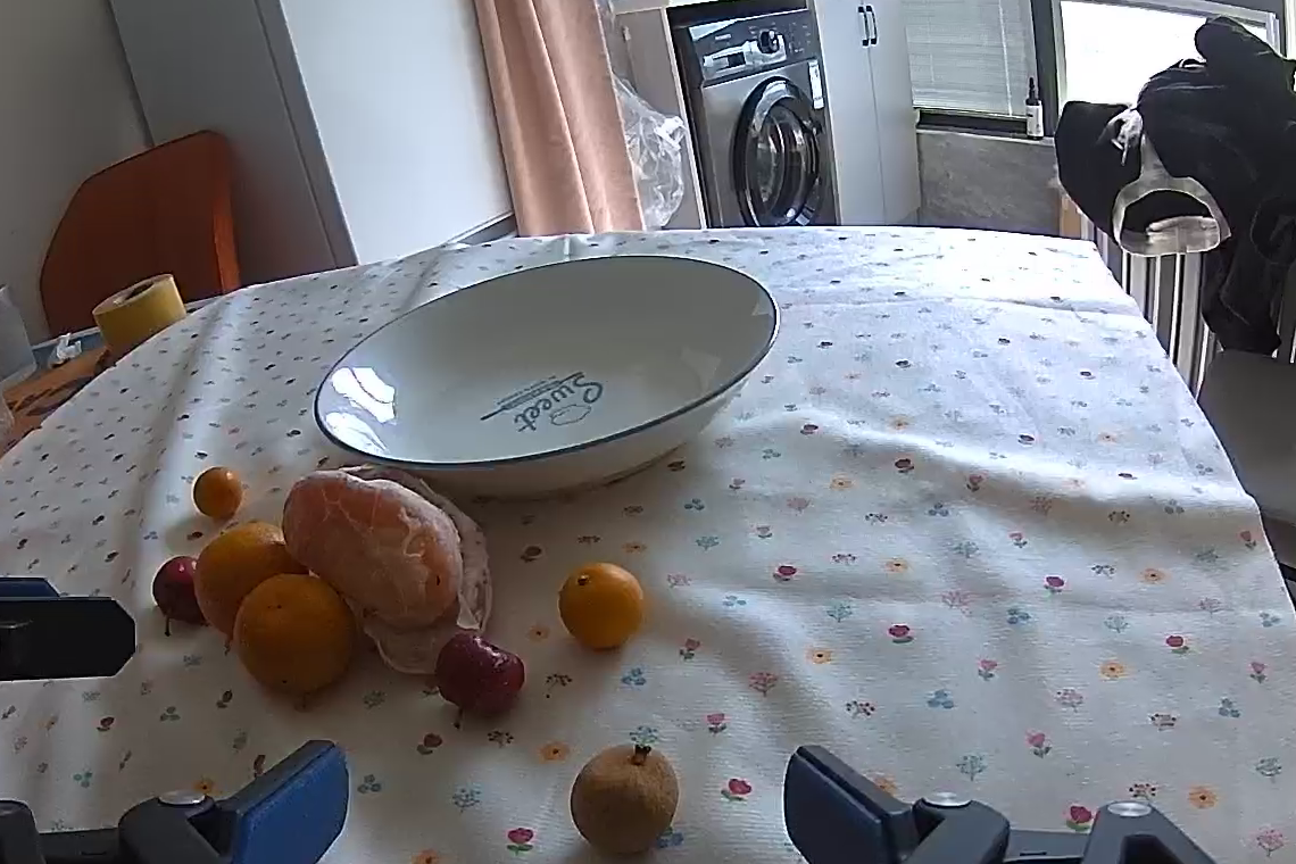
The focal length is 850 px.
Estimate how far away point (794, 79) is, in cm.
180.5
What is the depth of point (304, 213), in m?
1.144
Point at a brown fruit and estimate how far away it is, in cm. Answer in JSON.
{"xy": [624, 797], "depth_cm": 19.1}
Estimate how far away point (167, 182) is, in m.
1.174
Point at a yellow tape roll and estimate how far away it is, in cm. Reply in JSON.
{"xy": [150, 305], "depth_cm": 65.0}
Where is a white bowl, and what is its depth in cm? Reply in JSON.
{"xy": [561, 376], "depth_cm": 40.6}
